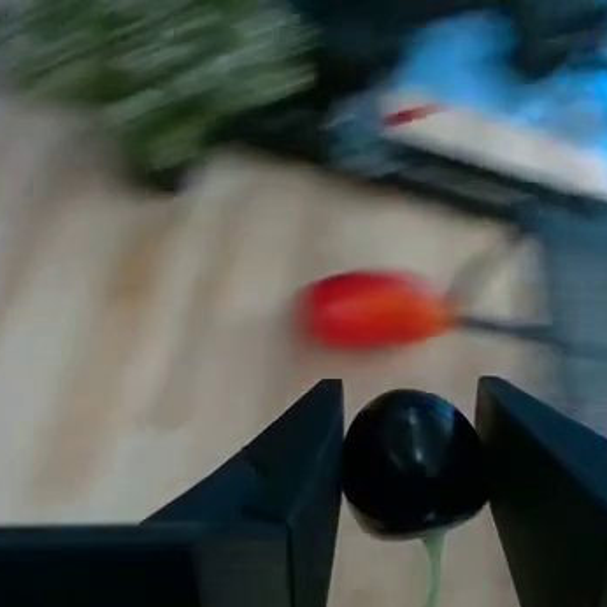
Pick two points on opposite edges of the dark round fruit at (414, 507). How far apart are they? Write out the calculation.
Physical size ≈ 2.2 cm
Edges: (367, 533), (483, 470)
Apparent size = sqrt((483 - 367)^2 + (533 - 470)^2) = 132 px
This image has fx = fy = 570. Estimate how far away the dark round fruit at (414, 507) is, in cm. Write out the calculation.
Distance from the camera = focal length * physical size / apparent size = 570 * 2.2 / 132 = 9.5 cm
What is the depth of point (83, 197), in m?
0.444
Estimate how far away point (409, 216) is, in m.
0.551
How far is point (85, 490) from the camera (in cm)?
33.1
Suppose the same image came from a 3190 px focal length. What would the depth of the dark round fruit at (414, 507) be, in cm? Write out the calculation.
Distance from the camera = focal length * physical size / apparent size = 3190 * 2.2 / 132 = 53.2 cm
